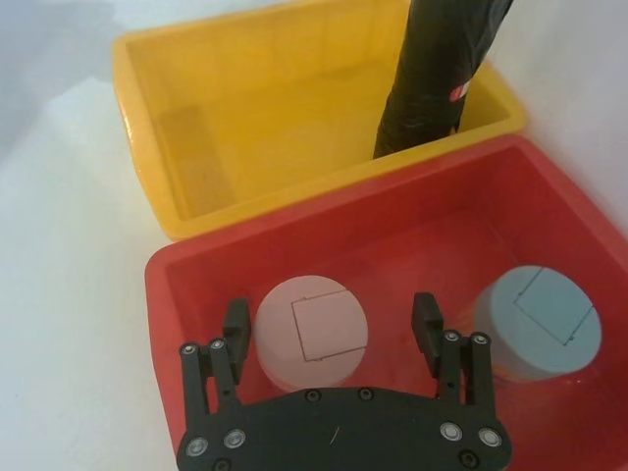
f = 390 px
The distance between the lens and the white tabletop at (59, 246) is 26.7 centimetres.
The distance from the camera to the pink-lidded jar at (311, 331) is 16.3 centimetres.
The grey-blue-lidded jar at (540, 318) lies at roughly 16.7 centimetres from the camera.
